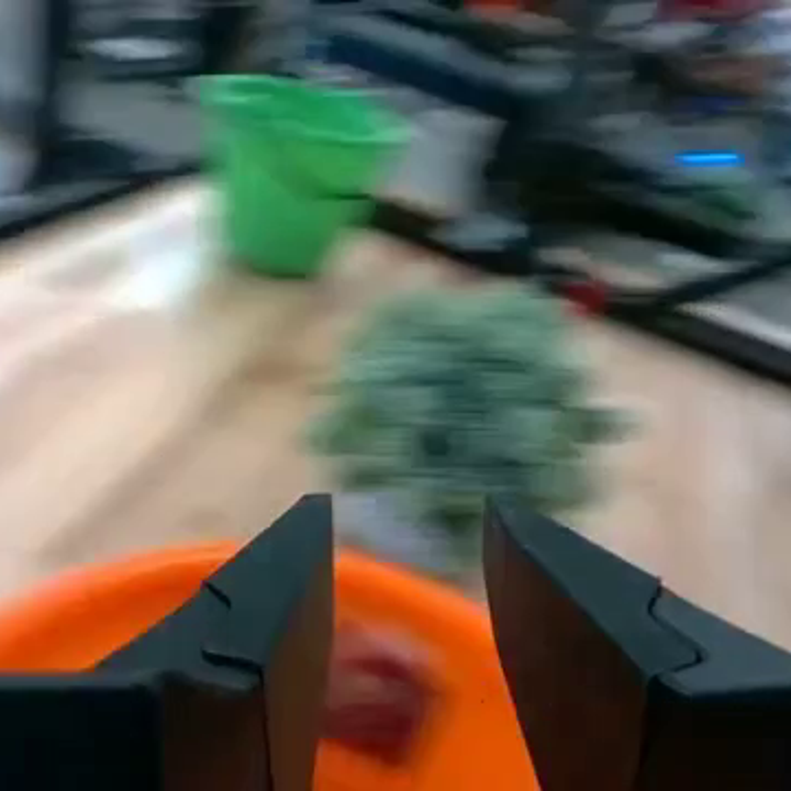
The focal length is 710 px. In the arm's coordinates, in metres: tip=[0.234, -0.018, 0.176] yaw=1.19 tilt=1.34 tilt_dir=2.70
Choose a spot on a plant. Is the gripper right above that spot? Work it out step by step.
Plant: pixel (460, 420)
Where the gripper would land: below the picture
Offset right in the picture: about 0.060 m
Offset up in the picture: about 0.161 m
Picture right, in the arm's axes = (cos(yaw), sin(yaw)) = (cos(1.19), sin(1.19)) = (0.372, 0.928)
Picture up, in the arm's axes = (-sin(yaw), cos(yaw)) = (-0.928, 0.372)
Move = offset right * picture right + offset up * picture up = 0.060 * (0.372, 0.928) + 0.161 * (-0.928, 0.372) = (-0.127, 0.116) m
Target = tip + move = (0.234, -0.018) + (-0.127, 0.116) = (0.107, 0.098) m
Distance to move = sqrt((-0.127)^2 + 0.116^2) = 0.172 m
Lined up (within 0.02 m)? 0.172 >= 0.02, so no
